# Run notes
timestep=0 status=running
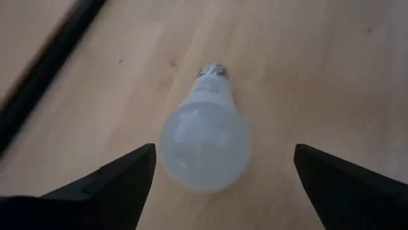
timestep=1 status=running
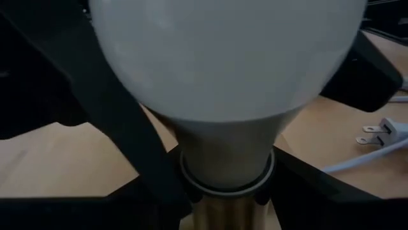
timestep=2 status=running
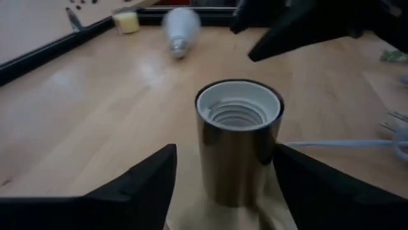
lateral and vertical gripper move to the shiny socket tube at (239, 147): right: 0.5 cm, then up: 1.0 cm
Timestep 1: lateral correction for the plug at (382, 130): right: 14.2 cm
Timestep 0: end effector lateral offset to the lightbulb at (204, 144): left: 1.1 cm
